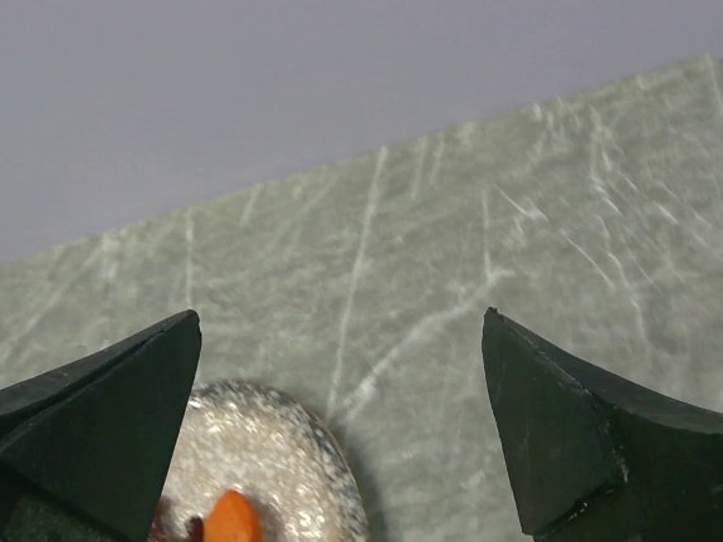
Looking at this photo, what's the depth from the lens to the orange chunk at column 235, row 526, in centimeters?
32.3

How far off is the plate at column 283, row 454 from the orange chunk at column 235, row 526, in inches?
2.3

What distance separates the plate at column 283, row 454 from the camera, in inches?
14.3

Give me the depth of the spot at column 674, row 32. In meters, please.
0.455

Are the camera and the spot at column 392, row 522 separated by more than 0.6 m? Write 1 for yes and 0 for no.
0

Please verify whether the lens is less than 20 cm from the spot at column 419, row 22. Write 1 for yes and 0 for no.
0

